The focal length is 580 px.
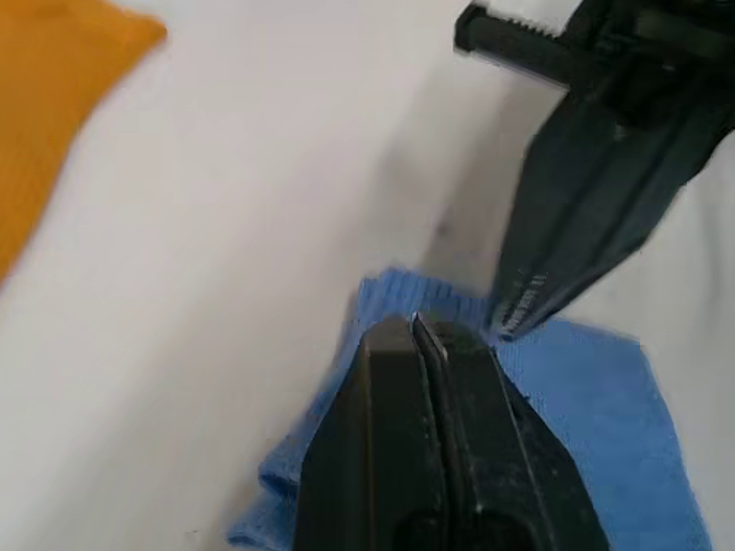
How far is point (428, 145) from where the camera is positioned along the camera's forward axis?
229 mm

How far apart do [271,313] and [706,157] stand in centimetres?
12.1

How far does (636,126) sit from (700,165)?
1.6 centimetres

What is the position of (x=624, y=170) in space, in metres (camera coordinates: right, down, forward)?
(0.055, -0.023, 0.124)

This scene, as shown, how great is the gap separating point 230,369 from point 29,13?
189 mm

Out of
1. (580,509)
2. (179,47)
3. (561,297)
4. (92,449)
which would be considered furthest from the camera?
(179,47)

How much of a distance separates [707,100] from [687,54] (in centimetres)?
1.1

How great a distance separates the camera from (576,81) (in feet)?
0.45

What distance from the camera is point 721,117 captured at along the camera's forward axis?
0.12 m

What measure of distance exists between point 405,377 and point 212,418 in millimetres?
98

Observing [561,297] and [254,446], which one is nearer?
[561,297]

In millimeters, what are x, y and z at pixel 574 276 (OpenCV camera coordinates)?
(42, 0, 117)

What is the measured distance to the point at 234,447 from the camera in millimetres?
150

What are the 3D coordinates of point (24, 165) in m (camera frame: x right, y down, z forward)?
(-0.119, -0.038, 0.196)

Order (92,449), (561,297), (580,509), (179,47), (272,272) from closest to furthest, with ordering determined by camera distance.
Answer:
(580,509) → (561,297) → (92,449) → (272,272) → (179,47)

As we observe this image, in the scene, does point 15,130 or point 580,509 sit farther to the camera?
point 15,130

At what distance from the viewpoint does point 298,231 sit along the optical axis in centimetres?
19.6

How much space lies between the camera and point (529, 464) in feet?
0.21

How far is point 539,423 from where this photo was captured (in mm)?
71

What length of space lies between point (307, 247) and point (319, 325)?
0.03m

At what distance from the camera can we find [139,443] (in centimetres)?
14.9

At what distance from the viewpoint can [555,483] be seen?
6.3 centimetres

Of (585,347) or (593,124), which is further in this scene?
(585,347)
